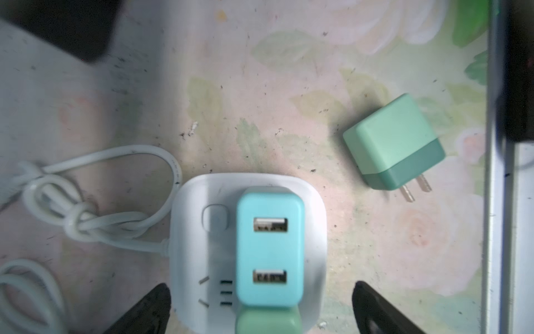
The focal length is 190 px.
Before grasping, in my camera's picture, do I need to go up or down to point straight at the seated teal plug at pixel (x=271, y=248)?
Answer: up
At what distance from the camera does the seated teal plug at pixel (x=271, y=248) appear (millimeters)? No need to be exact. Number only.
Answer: 67
